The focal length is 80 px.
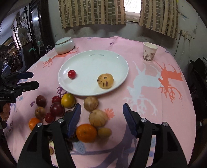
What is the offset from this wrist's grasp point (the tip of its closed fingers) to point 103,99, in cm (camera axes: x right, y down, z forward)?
(0.0, 0.7, 9.0)

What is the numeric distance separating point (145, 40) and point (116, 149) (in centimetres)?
106.6

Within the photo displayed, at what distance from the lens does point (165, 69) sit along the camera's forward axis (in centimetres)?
27.2

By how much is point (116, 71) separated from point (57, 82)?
9.06 inches

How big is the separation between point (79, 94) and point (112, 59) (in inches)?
8.34

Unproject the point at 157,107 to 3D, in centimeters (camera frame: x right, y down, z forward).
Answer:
(15.6, 6.6, 17.9)

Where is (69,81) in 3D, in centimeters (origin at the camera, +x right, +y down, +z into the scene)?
(-11.7, -1.0, 26.5)

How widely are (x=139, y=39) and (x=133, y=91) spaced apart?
893mm

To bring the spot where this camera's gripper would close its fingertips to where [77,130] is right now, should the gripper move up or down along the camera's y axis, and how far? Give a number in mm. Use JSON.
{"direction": "down", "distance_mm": 61}

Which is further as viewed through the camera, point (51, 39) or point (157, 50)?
point (51, 39)

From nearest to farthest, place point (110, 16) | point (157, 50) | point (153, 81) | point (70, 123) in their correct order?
point (70, 123), point (153, 81), point (157, 50), point (110, 16)

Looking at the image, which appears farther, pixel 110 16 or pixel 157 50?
pixel 110 16

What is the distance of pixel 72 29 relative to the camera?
37.55 inches

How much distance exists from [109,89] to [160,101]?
0.162 m

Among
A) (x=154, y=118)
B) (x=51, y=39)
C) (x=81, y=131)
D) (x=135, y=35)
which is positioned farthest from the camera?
(x=51, y=39)

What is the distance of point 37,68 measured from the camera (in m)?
0.352

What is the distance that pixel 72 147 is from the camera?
136mm

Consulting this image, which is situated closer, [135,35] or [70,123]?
[70,123]

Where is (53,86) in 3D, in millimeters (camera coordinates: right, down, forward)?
(-188, 8, 265)

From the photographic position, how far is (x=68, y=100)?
0.188 metres

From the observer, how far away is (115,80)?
252 mm

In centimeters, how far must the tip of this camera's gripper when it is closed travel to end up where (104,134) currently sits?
7.0

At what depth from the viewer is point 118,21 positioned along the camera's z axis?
656mm

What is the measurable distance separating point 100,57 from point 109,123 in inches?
10.83

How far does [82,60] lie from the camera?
0.344 meters

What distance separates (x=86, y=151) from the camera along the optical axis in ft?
0.431

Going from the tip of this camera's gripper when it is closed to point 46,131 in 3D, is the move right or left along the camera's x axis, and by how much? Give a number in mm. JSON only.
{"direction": "left", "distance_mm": 60}
